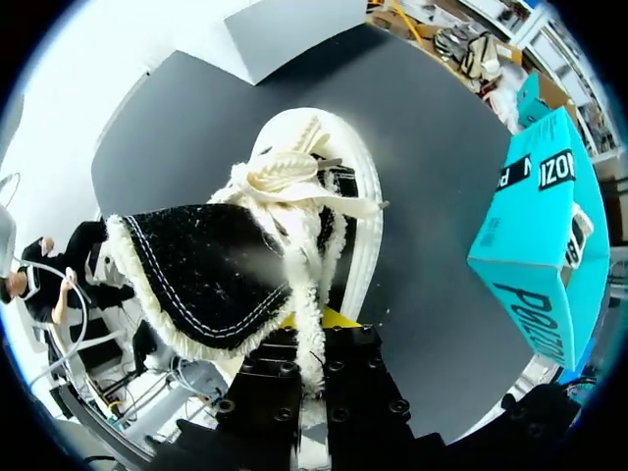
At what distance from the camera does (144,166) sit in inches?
10.45

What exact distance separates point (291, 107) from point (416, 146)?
0.181 metres

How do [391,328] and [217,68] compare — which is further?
[217,68]

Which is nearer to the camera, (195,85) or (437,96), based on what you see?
(437,96)

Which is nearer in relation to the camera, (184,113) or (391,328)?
(391,328)

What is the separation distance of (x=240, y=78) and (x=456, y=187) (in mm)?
373

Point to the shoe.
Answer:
(295, 195)

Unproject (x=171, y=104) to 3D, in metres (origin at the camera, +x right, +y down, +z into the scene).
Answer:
(-0.277, -0.249, 0.269)

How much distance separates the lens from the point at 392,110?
9.61 inches

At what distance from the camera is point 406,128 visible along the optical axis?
241mm

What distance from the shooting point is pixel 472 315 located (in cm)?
22.2

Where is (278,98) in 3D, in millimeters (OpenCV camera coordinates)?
(-54, -198, 255)

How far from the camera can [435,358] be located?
222 millimetres

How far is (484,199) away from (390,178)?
15.9cm

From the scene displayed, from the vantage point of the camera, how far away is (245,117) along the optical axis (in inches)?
10.09

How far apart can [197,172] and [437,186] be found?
0.332 m

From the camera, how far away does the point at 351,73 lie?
251mm

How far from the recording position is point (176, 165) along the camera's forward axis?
0.260m
